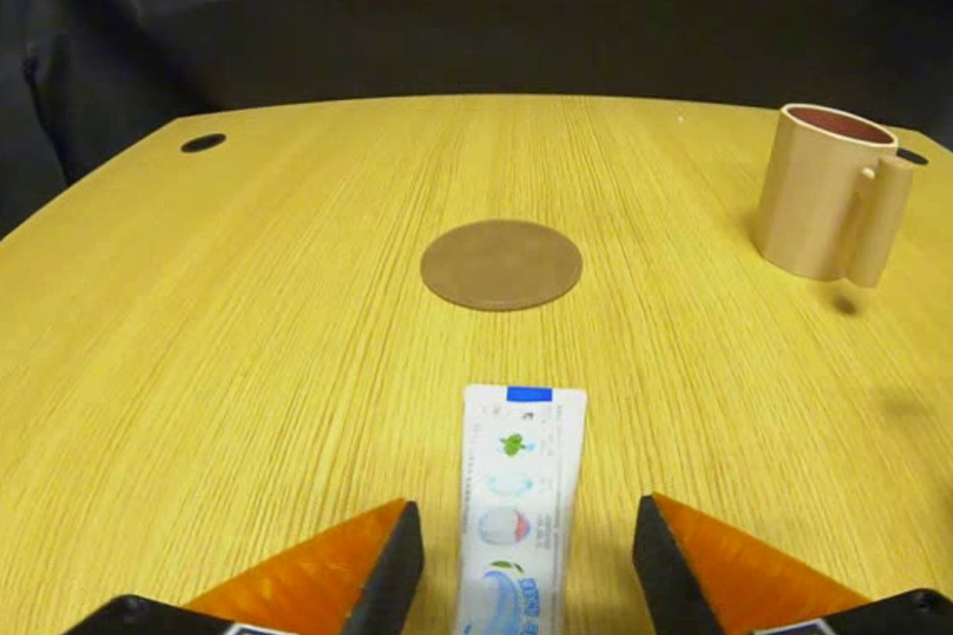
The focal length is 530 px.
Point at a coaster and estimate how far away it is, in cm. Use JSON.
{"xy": [505, 263], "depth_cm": 29.8}
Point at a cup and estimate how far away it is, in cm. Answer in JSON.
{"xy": [840, 176], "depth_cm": 24.1}
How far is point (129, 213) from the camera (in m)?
0.360
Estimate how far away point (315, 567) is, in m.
0.103
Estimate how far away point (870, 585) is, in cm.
13.5
